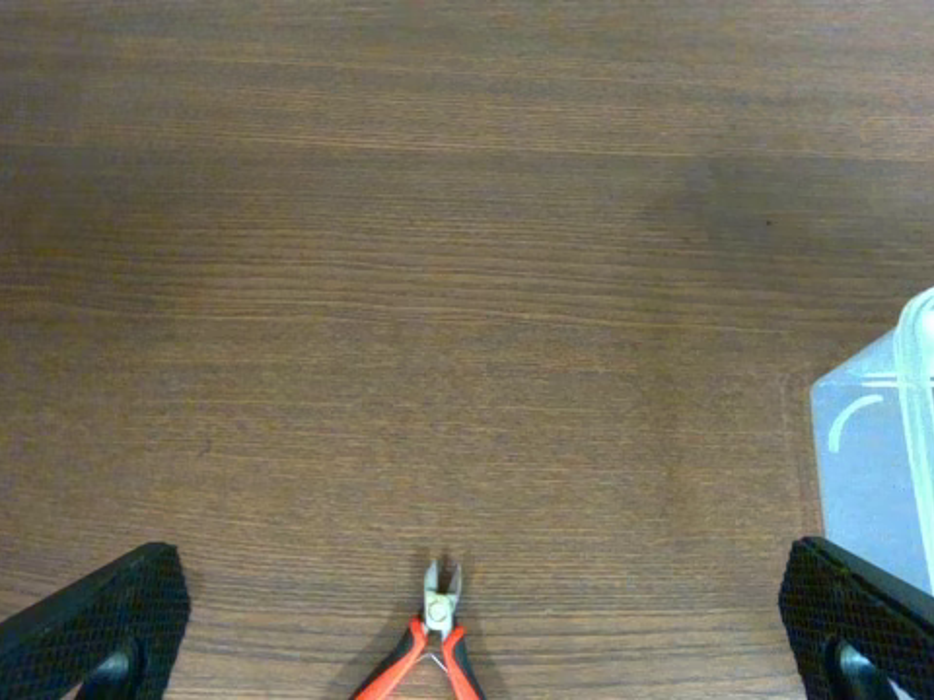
Expressed in the hand's own frame, the displacement to the pliers is 2.2cm left, 15.6cm down and 12.7cm forward.
